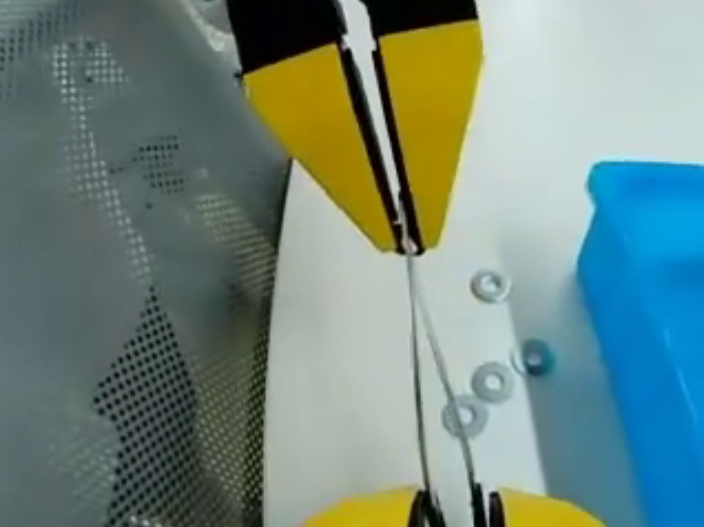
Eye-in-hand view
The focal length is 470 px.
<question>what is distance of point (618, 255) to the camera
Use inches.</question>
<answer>5.4</answer>
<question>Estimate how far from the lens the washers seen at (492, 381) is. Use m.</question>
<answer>0.159</answer>
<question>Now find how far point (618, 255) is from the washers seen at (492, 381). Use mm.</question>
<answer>64</answer>
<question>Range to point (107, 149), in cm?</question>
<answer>15.8</answer>
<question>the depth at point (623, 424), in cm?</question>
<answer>13.6</answer>
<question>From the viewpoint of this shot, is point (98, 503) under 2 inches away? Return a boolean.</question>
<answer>false</answer>
